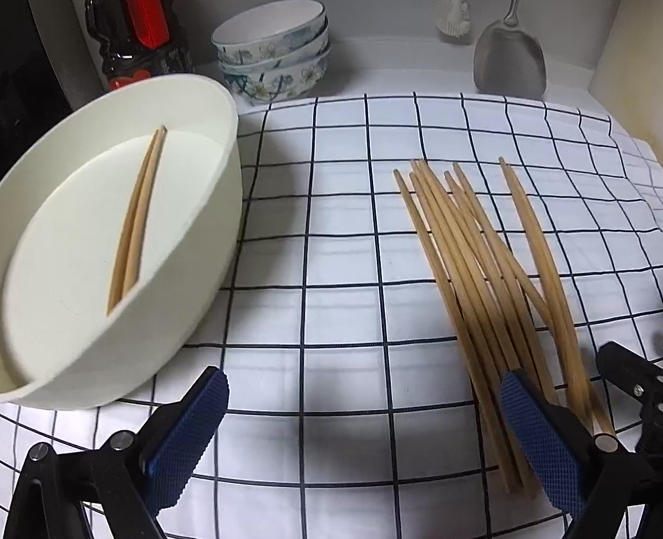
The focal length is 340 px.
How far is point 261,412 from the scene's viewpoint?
16.7 cm

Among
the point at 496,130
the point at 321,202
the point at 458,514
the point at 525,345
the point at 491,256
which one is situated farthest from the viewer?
the point at 496,130

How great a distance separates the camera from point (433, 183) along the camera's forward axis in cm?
24.1

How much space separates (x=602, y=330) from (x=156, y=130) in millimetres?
403

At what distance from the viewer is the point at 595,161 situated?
256mm

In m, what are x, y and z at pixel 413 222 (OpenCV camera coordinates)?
(0.056, -0.032, 0.227)

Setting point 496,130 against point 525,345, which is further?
point 496,130

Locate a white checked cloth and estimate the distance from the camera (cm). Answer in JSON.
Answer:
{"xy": [337, 248], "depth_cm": 22.1}

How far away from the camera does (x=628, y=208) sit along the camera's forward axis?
220mm

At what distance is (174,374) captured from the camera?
0.18 meters

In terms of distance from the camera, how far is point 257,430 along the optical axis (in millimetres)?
162

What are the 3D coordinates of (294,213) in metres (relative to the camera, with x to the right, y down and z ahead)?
(-0.027, -0.040, 0.240)

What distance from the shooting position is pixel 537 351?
6.56 inches

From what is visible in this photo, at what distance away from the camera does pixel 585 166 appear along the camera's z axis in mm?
256

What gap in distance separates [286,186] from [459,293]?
150mm

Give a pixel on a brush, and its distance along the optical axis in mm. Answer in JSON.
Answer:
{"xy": [454, 15], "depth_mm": 295}

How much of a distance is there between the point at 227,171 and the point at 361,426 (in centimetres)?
14.5

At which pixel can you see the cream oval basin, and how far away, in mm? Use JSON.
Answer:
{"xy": [210, 215], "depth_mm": 152}

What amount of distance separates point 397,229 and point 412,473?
0.501 ft

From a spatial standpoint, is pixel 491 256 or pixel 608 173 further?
pixel 608 173

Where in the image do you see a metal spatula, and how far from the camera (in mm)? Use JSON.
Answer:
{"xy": [509, 54], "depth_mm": 266}

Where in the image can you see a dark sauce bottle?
[135,15]
